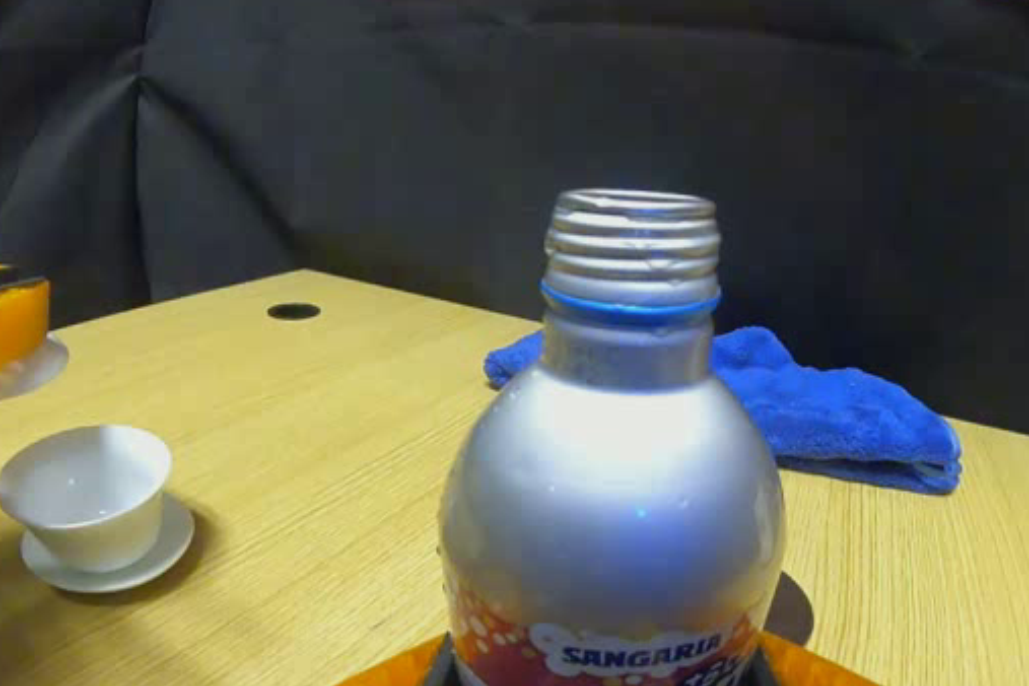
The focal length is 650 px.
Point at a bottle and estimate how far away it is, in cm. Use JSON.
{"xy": [609, 496], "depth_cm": 8.5}
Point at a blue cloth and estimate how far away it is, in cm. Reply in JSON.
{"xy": [853, 431], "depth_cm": 36.0}
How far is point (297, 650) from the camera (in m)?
0.20
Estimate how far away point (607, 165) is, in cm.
48.1
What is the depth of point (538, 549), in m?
0.09
